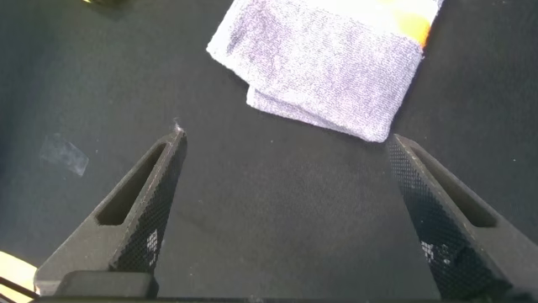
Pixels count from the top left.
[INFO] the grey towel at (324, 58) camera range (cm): 23.4
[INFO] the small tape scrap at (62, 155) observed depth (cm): 31.5
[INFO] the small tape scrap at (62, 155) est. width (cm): 2.8
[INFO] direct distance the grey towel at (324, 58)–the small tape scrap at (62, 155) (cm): 31.0
